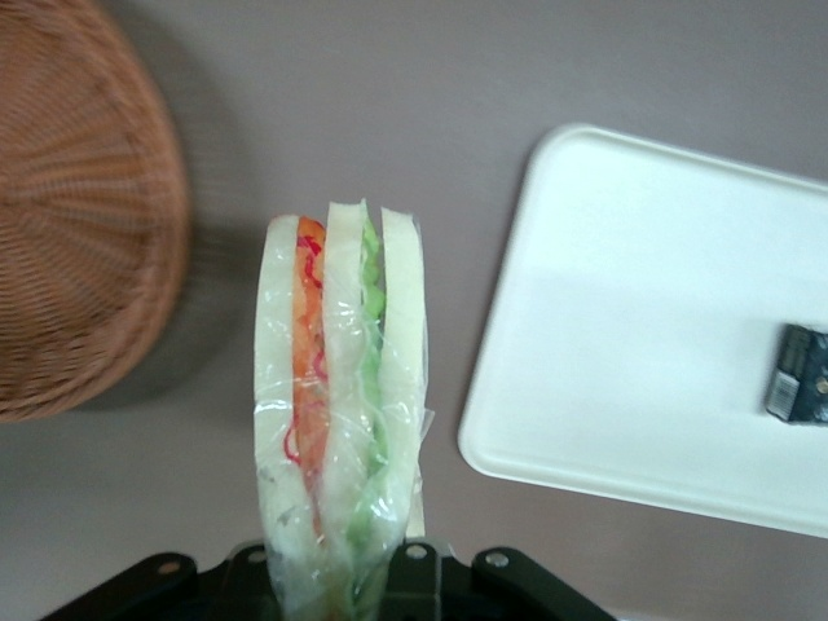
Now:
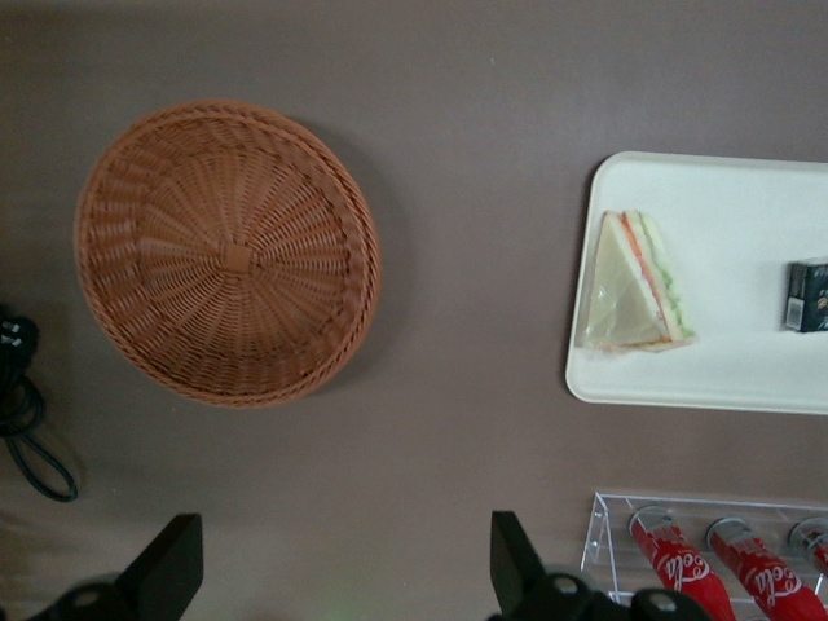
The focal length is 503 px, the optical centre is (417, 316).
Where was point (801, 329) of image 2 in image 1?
[789, 417]
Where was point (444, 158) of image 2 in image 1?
[320, 91]
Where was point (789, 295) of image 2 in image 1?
[779, 368]
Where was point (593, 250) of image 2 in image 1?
[521, 262]
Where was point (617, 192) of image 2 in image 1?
[567, 184]
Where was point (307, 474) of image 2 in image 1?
[82, 519]
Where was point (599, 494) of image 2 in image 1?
hidden
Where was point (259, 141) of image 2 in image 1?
out of view
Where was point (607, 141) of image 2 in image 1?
[563, 107]
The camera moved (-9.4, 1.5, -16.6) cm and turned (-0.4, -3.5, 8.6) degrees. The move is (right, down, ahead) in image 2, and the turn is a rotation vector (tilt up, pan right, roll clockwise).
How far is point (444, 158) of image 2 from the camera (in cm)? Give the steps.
Same point in image 1: (320, 91)
Lens distortion: small
Without the rotation = (320, 91) rotated by (0.4, 3.5, -8.6) degrees = (319, 104)
Disparity in x = 319 - 444 = -125 px
Pixels from centre = 319 - 417 = -98 px
Depth = (focal length × move right - pixels from centre × move ahead) / disparity = (503 × (-9.4) - (-98) × (-16.6)) / (-125) = (-4728.2 - 1626.8) / (-125) = -6355 / (-125) = 50.8 cm
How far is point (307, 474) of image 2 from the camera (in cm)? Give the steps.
Same point in image 1: (82, 519)
Lens distortion: small
Without the rotation = (82, 519) rotated by (0.4, 3.5, -8.6) degrees = (157, 552)
Disparity in x = 157 - 307 = -150 px
Pixels from centre = 157 - 417 = -260 px
Depth = (focal length × move right - pixels from centre × move ahead) / disparity = (503 × (-9.4) - (-260) × (-16.6)) / (-150) = (-4728.2 - 4316) / (-150) = -9044.2 / (-150) = 60.3 cm
